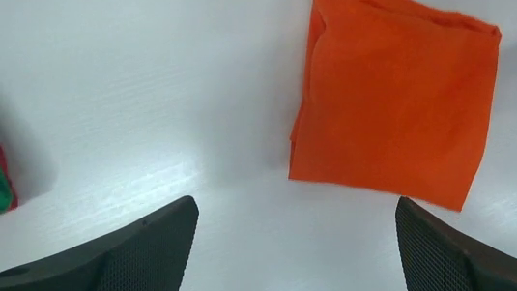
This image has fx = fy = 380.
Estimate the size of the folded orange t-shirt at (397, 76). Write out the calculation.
Actual span ~ 20.0 cm
Edge pixels: (376, 190), (412, 1)
Span in pixels = sqrt((412 - 376)**2 + (190 - 1)**2) = 192 px
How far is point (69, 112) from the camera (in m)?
0.344
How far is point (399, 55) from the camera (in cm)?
35.0
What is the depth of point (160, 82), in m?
0.358
